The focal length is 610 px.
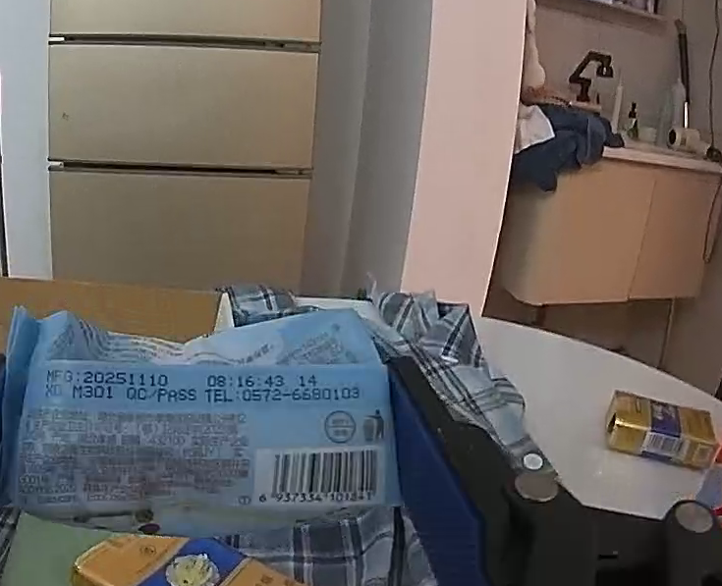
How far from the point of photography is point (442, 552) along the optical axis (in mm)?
86

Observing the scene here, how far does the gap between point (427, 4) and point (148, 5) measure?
0.60m

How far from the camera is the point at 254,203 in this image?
115.5 centimetres

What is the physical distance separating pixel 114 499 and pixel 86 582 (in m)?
0.15

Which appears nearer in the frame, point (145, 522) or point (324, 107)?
point (145, 522)

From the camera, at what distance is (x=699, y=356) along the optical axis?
184.9 cm

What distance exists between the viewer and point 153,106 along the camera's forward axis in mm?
1033

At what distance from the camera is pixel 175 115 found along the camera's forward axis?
1050mm

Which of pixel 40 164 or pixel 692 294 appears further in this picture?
pixel 692 294

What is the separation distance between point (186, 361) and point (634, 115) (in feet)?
6.95

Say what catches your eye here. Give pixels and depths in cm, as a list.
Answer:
- blue tissue packet (202, 412): 9.7 cm

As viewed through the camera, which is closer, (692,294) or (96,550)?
(96,550)

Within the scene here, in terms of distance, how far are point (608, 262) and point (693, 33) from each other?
3.157 feet

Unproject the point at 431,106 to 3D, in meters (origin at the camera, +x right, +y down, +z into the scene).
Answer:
(0.164, -0.390, 1.257)

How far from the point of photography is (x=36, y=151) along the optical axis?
1.45 metres

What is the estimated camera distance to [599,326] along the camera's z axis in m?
2.19

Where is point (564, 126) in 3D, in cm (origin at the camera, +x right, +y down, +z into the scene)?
(50.0, -36.8, 134.5)

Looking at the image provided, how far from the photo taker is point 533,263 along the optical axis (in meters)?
1.49
